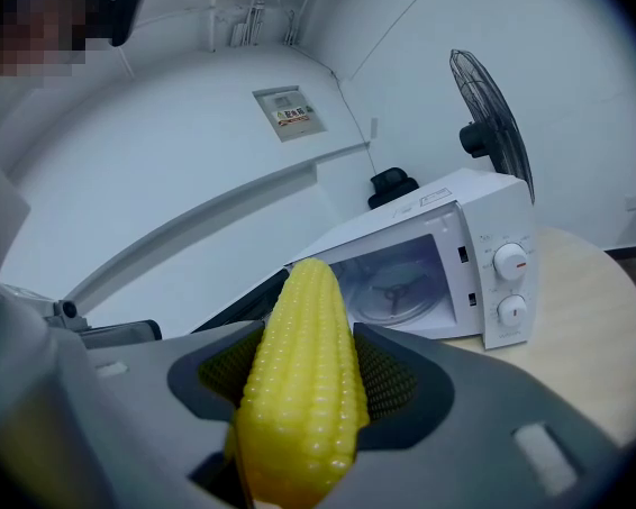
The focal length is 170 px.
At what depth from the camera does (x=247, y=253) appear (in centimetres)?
109.3

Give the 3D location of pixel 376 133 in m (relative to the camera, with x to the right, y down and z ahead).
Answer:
(0.552, -1.101, 1.292)

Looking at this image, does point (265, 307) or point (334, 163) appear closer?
point (265, 307)

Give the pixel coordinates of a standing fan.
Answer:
[491,129]

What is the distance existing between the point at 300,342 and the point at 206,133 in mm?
1364

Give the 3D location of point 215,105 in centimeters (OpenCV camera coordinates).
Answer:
(-74.8, -108.6, 84.7)

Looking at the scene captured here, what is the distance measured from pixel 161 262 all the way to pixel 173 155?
698mm

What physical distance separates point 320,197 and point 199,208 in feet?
2.926

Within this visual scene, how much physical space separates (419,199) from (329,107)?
155.9 centimetres

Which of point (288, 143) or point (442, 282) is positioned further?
point (288, 143)

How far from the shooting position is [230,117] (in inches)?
35.51

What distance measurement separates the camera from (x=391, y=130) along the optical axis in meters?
1.194

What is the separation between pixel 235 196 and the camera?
1049 millimetres

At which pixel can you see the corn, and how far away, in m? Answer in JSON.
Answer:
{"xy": [301, 388], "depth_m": 0.058}

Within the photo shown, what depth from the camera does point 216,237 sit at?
3.318ft

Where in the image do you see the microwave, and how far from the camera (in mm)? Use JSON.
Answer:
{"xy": [445, 263], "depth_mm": 212}

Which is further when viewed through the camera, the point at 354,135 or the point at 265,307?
the point at 354,135

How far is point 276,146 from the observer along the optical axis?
1037 mm

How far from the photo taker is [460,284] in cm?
21.0

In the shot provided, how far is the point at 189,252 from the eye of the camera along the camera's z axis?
3.077ft
